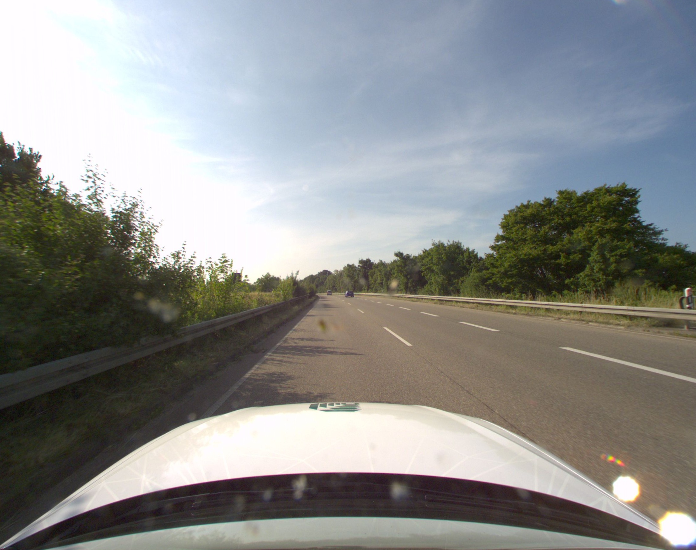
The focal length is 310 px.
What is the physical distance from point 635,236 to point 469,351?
2396 cm

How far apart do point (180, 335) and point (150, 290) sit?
3.69 ft

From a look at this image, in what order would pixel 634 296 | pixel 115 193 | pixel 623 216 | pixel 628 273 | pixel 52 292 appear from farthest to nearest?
pixel 623 216 > pixel 628 273 > pixel 634 296 > pixel 115 193 > pixel 52 292

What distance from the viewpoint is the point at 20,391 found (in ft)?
8.67

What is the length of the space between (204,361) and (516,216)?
28.9 m

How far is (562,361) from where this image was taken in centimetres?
663

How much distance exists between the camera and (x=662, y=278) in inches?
765

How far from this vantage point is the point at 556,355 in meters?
7.18

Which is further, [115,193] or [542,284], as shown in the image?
[542,284]

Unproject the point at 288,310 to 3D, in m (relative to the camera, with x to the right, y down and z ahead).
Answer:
(-4.14, 2.38, 20.51)

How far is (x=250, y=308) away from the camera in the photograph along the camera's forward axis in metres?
12.1

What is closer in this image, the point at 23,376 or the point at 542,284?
the point at 23,376

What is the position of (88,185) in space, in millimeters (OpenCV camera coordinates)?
(-4035, -1364, 4581)

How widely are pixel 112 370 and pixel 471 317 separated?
617 inches

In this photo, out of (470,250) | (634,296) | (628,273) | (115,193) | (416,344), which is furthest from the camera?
(470,250)

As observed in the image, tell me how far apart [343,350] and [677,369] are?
6.42 m

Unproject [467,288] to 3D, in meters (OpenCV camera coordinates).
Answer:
(11.93, 1.38, 31.91)

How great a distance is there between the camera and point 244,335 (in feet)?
30.4

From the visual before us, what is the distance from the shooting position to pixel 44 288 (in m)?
2.79

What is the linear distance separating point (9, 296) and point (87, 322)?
824mm

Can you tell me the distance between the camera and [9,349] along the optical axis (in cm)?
228

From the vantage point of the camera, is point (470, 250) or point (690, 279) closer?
point (690, 279)

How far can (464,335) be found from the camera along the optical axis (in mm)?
10364
